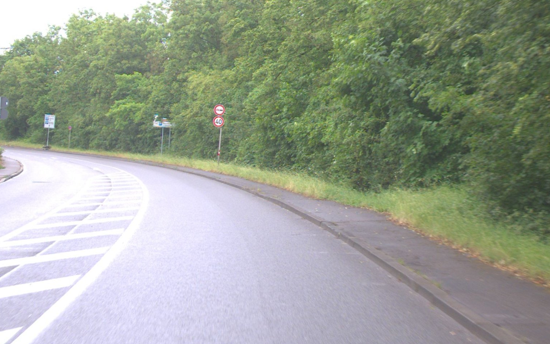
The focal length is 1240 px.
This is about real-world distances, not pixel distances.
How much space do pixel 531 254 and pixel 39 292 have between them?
19.8ft

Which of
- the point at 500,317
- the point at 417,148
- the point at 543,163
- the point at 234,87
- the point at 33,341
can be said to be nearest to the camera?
the point at 33,341

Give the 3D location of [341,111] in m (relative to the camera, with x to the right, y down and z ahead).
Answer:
(2.18, -1.98, 40.71)

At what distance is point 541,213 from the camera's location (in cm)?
2029

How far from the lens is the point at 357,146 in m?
37.3

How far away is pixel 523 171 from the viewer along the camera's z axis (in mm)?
21416

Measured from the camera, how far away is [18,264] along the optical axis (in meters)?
16.1

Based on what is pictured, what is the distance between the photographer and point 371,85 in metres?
32.6

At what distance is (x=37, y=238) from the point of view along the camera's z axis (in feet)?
66.4

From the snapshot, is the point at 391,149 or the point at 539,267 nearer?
the point at 539,267

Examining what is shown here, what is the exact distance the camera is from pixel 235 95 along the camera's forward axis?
79.9 m

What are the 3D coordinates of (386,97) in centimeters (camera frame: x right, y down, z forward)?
(294, -195, 3255)

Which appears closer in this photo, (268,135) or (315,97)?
(315,97)

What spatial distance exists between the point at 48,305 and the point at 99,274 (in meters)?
3.02

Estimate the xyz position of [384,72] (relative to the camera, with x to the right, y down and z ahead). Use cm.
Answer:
(261, -234, 2940)

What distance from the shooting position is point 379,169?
37283mm

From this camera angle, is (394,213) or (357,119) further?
(357,119)

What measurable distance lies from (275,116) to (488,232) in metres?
40.5

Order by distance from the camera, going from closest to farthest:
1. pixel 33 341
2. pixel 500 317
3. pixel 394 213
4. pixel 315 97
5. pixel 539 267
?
pixel 33 341 → pixel 500 317 → pixel 539 267 → pixel 394 213 → pixel 315 97

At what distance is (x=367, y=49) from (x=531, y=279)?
16.4m

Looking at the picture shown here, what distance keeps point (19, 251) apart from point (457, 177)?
13.7 metres

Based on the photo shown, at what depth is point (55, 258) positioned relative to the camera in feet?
56.1

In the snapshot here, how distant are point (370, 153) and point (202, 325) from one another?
2607cm
